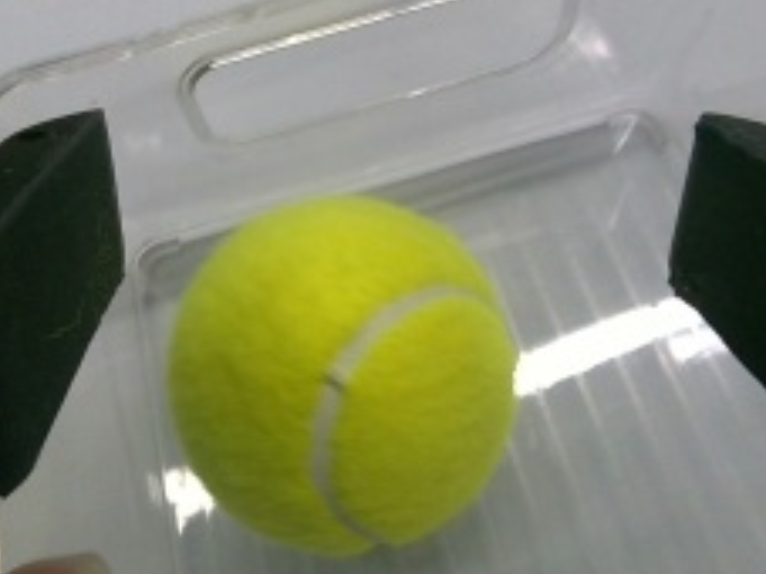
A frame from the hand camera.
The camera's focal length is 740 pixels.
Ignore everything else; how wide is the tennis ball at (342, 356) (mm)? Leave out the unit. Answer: 58
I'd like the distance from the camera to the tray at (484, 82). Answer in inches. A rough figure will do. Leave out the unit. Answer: 8
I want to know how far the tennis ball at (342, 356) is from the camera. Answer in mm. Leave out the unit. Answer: 111
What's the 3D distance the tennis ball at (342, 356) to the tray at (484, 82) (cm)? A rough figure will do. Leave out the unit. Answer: 13
